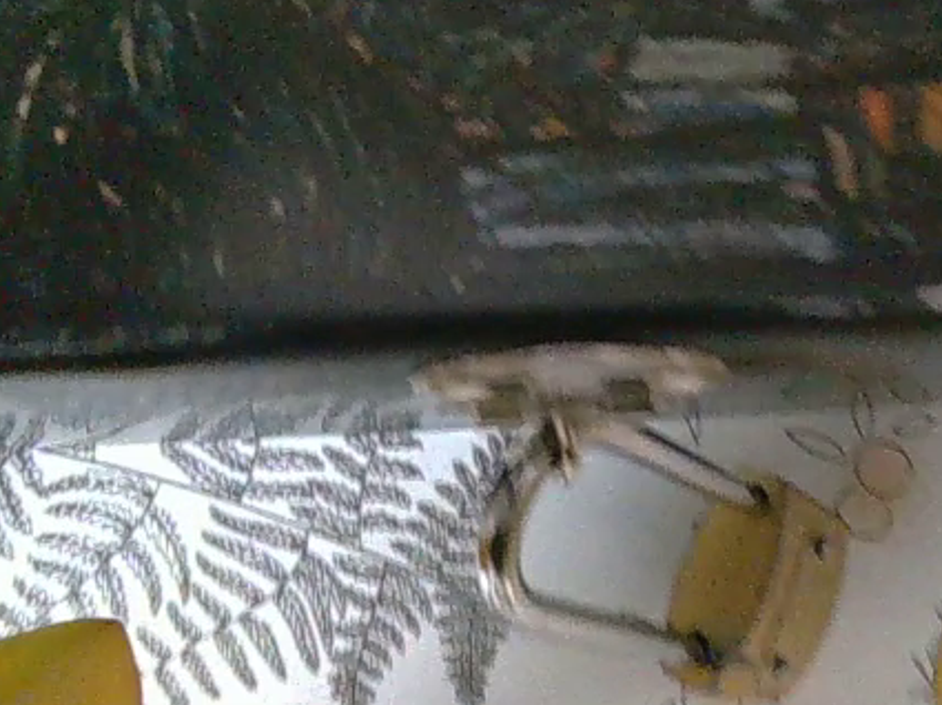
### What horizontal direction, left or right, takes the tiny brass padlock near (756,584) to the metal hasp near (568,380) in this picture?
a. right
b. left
b. left

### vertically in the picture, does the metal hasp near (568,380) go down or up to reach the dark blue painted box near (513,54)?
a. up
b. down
a. up

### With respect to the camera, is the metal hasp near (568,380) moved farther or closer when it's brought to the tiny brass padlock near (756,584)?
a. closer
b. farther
b. farther

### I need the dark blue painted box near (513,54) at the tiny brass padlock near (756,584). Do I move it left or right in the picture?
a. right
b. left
a. right

